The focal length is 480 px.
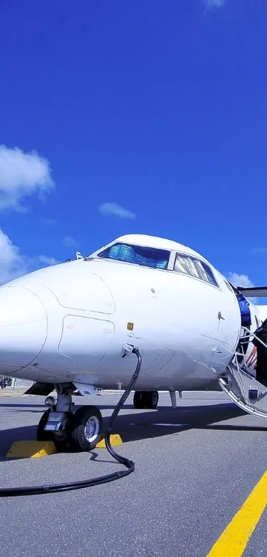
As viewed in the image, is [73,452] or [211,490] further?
[73,452]

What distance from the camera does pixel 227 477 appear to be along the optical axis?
5105 millimetres

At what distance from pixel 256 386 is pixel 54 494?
5.79m

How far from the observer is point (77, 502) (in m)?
4.02

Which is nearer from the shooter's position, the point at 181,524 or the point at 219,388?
the point at 181,524

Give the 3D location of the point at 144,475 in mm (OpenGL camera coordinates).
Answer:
(114, -2110, -5133)

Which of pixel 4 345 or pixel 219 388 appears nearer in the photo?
pixel 4 345

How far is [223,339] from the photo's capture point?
8.73 m

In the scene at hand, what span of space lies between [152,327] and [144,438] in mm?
2401

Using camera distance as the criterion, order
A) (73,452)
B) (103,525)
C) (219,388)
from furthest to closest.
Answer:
(219,388), (73,452), (103,525)

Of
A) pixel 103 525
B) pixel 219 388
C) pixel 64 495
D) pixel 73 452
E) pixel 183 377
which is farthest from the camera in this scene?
pixel 219 388

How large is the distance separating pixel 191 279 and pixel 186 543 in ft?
17.3

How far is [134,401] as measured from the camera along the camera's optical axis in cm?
1554

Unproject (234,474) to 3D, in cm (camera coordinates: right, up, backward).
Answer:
(113, -217, -530)

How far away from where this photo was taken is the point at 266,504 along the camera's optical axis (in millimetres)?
4039

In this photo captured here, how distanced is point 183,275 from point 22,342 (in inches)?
137

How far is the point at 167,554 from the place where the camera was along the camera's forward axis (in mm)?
2863

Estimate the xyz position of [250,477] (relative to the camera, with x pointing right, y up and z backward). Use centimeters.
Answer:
(126, -214, -516)

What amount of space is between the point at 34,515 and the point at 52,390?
12.2 feet

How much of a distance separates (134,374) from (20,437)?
2.80 m

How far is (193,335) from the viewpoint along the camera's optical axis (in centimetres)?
760

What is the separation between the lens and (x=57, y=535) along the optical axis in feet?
10.4

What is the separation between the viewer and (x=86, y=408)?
648 cm
